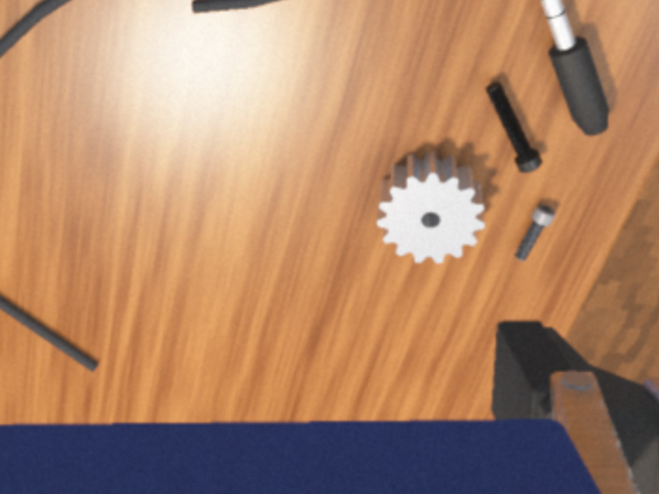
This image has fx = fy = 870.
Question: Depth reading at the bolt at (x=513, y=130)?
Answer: 0.313 meters

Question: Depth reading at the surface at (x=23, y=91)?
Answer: 0.325 meters

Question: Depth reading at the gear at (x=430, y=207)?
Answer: 0.322 meters

